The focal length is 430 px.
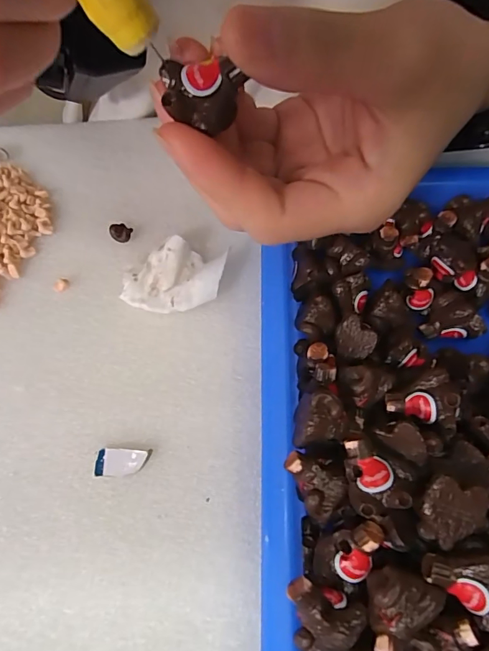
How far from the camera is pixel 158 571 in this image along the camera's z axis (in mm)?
163

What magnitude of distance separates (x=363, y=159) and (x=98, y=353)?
14.0cm

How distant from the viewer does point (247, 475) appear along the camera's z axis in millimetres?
176

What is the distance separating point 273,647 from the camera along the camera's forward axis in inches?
5.19

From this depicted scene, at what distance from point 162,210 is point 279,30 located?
13.2 cm

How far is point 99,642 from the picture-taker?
15.6 centimetres

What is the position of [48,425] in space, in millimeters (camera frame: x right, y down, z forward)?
(-85, 44, 187)

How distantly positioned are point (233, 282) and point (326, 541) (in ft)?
0.395

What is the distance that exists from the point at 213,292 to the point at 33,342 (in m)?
0.089

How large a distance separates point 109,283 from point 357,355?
12.5 centimetres

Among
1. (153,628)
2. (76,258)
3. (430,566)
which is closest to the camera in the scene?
(430,566)

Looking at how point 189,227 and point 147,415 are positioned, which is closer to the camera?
point 147,415

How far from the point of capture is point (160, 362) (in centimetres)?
19.7

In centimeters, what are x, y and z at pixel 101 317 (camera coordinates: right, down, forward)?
(-6.9, -0.4, 20.7)

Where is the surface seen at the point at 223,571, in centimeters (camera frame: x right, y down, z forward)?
(-0.8, 9.4, 16.3)

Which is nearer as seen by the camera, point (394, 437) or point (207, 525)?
point (394, 437)

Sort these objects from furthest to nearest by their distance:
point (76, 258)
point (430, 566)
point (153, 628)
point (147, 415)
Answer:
point (76, 258)
point (147, 415)
point (153, 628)
point (430, 566)

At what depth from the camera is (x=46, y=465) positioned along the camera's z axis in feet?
0.592

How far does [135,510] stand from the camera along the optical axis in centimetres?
17.2

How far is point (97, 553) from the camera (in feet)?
0.546

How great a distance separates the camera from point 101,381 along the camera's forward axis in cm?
19.4

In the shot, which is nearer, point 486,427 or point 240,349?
point 486,427

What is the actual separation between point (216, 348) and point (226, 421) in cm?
3.4
